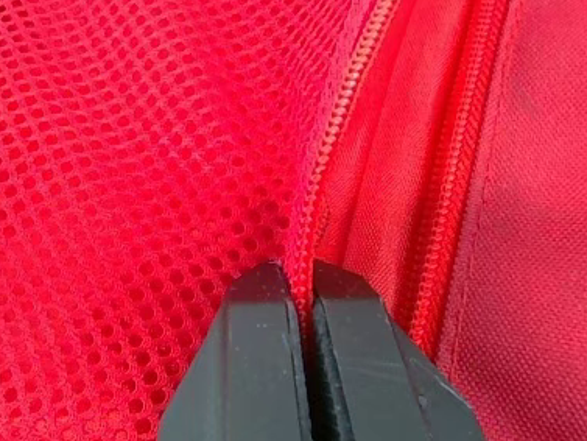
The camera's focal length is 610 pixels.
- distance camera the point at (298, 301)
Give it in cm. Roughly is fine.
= 8
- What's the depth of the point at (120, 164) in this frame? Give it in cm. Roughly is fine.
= 11
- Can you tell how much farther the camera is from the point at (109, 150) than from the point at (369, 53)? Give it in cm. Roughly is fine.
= 2
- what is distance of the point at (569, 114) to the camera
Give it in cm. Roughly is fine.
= 11
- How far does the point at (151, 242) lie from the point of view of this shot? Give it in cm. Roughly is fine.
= 11
